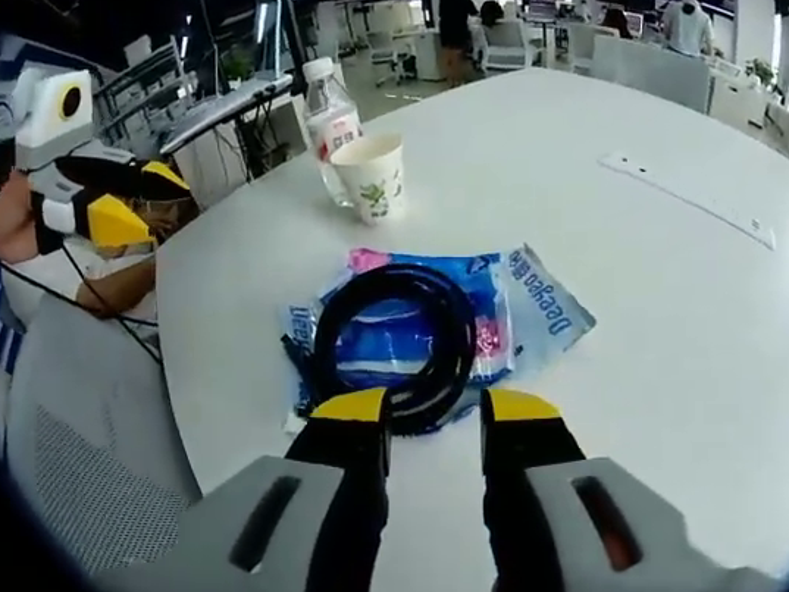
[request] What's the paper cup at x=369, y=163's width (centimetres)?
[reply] Around 5.8 centimetres.
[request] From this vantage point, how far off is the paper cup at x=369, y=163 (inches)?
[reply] Around 10.5 inches.
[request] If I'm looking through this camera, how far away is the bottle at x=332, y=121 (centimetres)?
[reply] Around 28.7 centimetres.
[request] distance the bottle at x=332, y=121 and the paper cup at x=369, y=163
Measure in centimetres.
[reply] Around 7.3 centimetres.
